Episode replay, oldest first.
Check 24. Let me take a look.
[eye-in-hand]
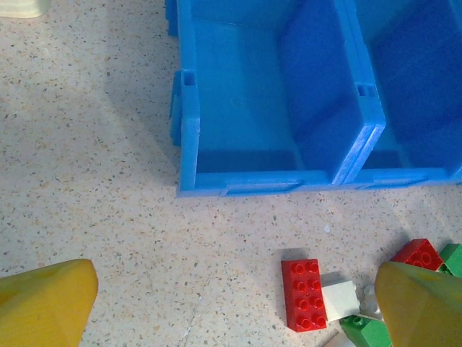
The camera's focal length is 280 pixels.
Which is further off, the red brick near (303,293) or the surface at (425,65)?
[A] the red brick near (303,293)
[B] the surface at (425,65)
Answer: [B]
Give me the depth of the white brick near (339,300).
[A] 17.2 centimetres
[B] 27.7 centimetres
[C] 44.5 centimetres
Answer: [B]
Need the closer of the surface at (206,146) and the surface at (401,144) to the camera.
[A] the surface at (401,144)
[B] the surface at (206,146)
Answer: [B]
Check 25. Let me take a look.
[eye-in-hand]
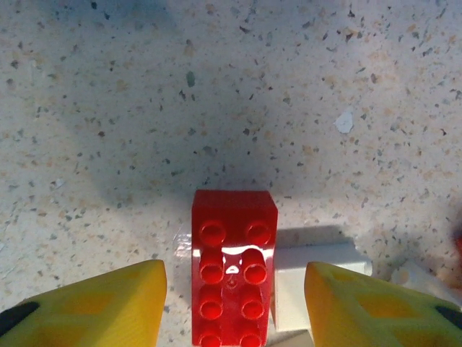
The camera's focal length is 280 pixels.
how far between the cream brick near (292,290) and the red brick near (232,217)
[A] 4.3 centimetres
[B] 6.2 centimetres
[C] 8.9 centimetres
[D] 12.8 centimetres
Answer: [A]
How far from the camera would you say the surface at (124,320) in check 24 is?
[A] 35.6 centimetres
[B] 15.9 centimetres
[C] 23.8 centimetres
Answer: [C]
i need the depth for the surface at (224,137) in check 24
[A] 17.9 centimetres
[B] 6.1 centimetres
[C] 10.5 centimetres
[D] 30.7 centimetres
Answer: [D]
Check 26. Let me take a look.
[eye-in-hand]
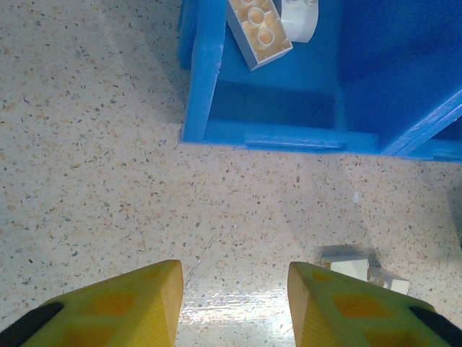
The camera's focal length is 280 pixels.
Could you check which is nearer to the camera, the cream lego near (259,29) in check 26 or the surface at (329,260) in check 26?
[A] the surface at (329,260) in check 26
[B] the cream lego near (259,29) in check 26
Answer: [B]
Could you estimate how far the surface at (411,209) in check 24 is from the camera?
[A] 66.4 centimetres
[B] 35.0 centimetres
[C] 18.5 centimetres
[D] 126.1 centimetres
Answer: [B]
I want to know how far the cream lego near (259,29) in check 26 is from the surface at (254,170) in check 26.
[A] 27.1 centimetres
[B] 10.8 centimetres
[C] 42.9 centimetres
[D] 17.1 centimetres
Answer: [B]
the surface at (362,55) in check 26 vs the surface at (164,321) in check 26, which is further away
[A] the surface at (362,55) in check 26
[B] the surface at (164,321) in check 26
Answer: [A]
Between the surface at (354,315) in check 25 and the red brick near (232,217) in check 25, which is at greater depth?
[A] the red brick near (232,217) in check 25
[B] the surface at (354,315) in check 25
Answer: [A]
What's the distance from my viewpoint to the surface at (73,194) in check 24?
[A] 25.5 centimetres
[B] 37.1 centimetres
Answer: [A]
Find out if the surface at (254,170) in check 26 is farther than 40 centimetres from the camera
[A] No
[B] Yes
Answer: [A]
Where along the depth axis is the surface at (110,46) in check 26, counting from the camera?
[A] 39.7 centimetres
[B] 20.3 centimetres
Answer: [B]
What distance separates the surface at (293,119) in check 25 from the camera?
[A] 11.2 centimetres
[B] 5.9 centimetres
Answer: [A]
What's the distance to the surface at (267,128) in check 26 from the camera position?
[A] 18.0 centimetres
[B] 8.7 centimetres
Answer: [A]
